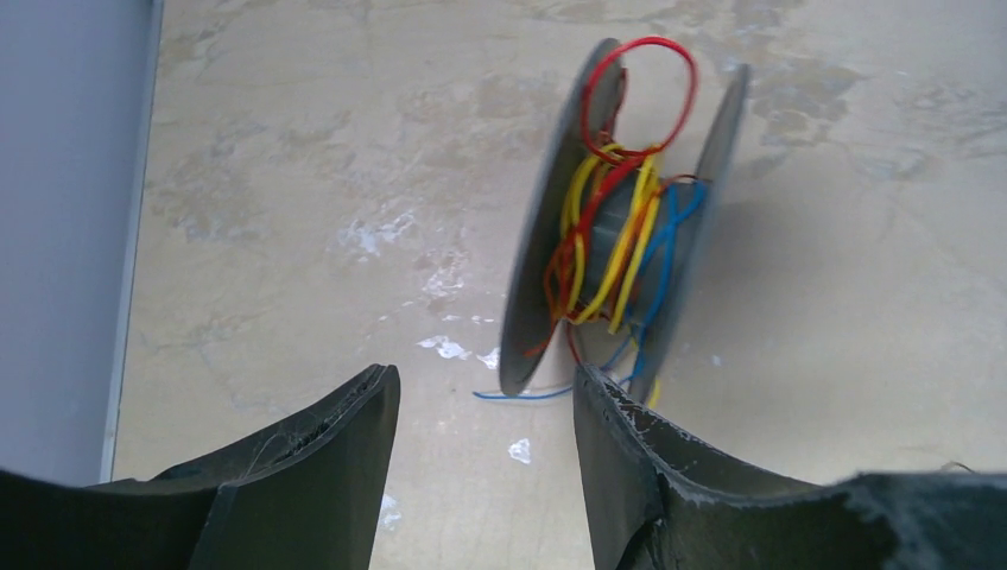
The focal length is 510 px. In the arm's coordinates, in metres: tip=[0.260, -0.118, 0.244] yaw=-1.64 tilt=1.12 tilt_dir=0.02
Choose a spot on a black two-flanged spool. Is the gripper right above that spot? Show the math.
Black two-flanged spool: pixel (530, 323)
Where the gripper would land: (551, 411)
Error right in the image ≈ 0.002 m
Error up in the image ≈ 0.035 m
Image right, in the arm's axes = (cos(yaw), sin(yaw)) = (cos(-1.64), sin(-1.64)) = (-0.069, -0.998)
Image up, in the arm's axes = (-sin(yaw), cos(yaw)) = (0.998, -0.069)
Move = error right · image right + error up · image up = 0.002 · (-0.069, -0.998) + 0.035 · (0.998, -0.069) = (0.035, -0.004) m
Target = tip + move = (0.260, -0.118) + (0.035, -0.004) = (0.295, -0.122) m
Distance to move = √(0.035² + (-0.004)²) = 0.035 m
Lined up (within 0.02 m)? 0.035 ≥ 0.02, so no
